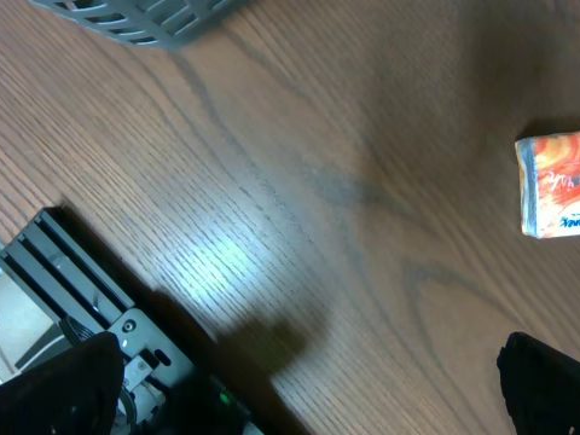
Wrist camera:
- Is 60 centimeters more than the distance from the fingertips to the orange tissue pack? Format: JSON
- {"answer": true}
